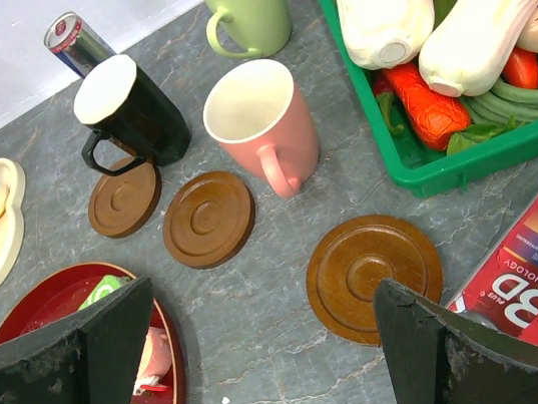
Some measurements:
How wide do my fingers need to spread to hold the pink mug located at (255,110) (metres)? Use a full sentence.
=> Width-wise, the pink mug located at (255,110) comes in at 0.076 m.
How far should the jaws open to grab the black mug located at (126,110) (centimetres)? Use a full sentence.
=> The physical width of the black mug located at (126,110) comes out to 9.8 cm.
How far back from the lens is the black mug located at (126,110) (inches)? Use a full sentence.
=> The depth of the black mug located at (126,110) is 15.2 in.
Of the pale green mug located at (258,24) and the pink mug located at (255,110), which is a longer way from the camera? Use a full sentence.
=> Comparing the pink mug located at (255,110) and the pale green mug located at (258,24), the more distant object is the pale green mug.
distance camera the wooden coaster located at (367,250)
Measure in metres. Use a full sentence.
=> From the viewpoint of this photo, the wooden coaster located at (367,250) is 0.331 m away.
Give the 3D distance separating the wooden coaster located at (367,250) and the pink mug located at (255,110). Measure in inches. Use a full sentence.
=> The pink mug located at (255,110) lies at a distance from the wooden coaster located at (367,250) of about 6.3 in.
